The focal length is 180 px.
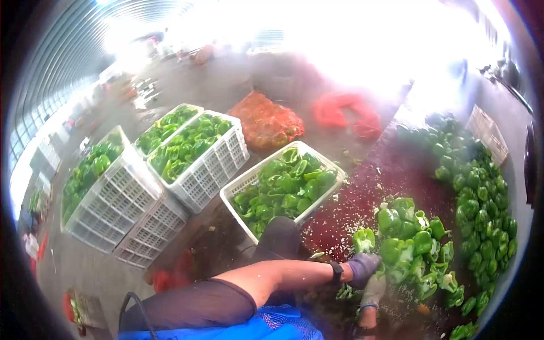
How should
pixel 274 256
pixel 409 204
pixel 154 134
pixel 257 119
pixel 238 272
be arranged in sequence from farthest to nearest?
pixel 257 119, pixel 154 134, pixel 409 204, pixel 274 256, pixel 238 272

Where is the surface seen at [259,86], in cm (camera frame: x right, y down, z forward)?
(-15.4, -84.4, 176.7)

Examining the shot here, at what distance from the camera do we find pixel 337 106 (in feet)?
4.870

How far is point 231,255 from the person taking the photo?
84.8 cm

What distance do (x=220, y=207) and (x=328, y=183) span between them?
2.011 ft

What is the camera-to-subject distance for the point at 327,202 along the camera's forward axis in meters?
0.609

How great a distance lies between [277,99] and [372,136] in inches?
40.55

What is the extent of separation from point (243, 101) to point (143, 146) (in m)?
0.922

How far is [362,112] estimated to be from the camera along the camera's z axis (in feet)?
4.561

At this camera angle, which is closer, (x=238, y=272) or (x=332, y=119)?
(x=238, y=272)

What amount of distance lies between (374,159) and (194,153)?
2.759 ft

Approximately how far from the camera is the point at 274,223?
470 mm

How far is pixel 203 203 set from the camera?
865 mm

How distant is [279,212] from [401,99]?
1.958m

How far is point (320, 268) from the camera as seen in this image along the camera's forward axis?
333 mm

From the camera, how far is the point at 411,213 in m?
0.476

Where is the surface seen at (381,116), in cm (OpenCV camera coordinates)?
(100.0, -44.6, 135.5)

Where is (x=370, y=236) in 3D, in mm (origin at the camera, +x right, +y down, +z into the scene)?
(312, 233, 466)

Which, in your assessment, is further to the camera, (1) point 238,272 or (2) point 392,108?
(2) point 392,108

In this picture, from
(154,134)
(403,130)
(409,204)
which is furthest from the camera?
(154,134)

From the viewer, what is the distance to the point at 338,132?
4.645 ft

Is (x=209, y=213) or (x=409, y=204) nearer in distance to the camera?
(x=409, y=204)

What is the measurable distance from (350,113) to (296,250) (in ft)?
4.394
